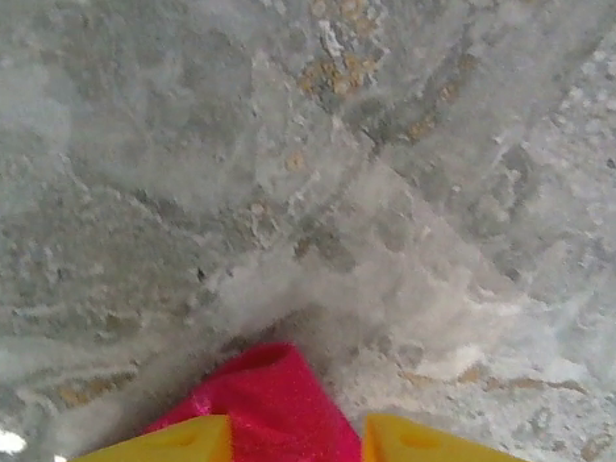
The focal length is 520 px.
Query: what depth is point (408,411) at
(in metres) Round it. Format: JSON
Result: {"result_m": 0.11}
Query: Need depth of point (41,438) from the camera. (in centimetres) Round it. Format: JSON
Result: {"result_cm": 9}
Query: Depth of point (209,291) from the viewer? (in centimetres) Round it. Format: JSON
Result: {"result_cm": 9}
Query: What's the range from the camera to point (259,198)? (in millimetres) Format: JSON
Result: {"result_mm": 86}
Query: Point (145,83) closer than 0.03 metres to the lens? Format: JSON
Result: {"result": false}
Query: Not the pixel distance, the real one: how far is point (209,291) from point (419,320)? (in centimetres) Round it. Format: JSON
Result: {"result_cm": 4}
